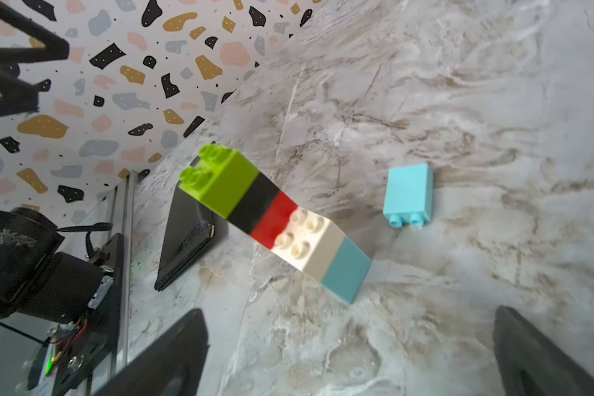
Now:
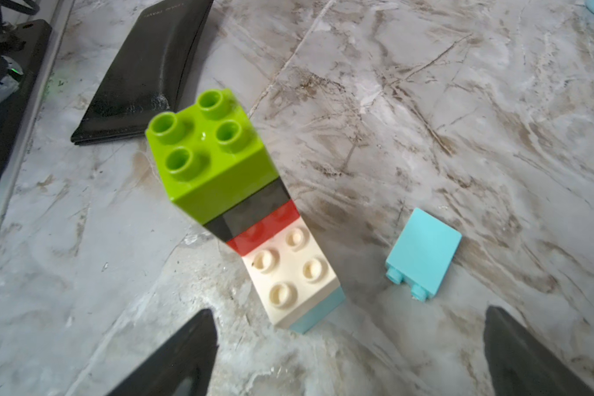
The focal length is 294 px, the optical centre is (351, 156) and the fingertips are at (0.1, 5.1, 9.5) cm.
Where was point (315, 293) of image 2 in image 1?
[321, 237]
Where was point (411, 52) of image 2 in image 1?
[354, 90]
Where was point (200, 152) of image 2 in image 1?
[209, 173]
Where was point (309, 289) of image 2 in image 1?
[315, 237]
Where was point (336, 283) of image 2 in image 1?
[348, 239]
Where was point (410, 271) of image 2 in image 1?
[402, 207]
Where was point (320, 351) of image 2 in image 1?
[368, 306]
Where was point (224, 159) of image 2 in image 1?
[220, 167]
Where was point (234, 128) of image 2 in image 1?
[217, 149]
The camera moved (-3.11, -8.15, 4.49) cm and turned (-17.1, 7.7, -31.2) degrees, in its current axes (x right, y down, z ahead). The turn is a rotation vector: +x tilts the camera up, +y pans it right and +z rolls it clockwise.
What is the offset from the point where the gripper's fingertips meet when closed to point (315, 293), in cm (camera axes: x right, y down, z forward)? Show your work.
In image 1: (321, 237)
Lens distortion: small
With the camera's turn undone = (321, 237) rotated by (17.1, -7.7, 31.2) degrees = (269, 115)
Shift in y = 115 - 293 = -178 px
Pixels from centre = 115 - 156 = -41 px
Depth = (focal length · move down - pixels from centre · move ahead) / shift = (294 · (-8.15) - (-41) · 4.49) / (-178) = (-2396.1 - (-184.09)) / (-178) = -2212.01 / (-178) = 12.4 cm
Right of the camera ≈ -1.5 cm
Down from the camera ≈ 5.4 cm
From the fingertips = (right, down, depth) - fingertips = (-1.5, 5.4, 12.4) - (0.1, 5.1, 9.5) = (-1.6, 0.3, 2.9) cm
Would the fingertips close on that exact spot? no
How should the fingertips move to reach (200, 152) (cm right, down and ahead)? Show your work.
In image 1: (209, 173)
Lens distortion: small
With the camera's turn undone = (209, 173) rotated by (17.1, -7.7, 31.2) degrees = (185, -15)
Shift in y = -15 - 152 = -167 px
Pixels from centre = -15 - 156 = -171 px
Depth = (focal length · move down - pixels from centre · move ahead) / shift = (294 · (-8.15) - (-171) · 4.49) / (-167) = (-2396.1 - (-767.79)) / (-167) = -1628.31 / (-167) = 9.8 cm
Right of the camera = (x - centre x) · depth / focal length = (200 - 351) · 9.8 / 294 = -5.0 cm
Down from the camera = (y - centre y) · depth / focal length = (152 - 156) · 9.8 / 294 = -0.1 cm
From the fingertips = (right, down, depth) - fingertips = (-5.0, -0.1, 9.8) - (0.1, 5.1, 9.5) = (-5.1, -5.2, 0.3) cm
Would the fingertips close on that exact spot? no
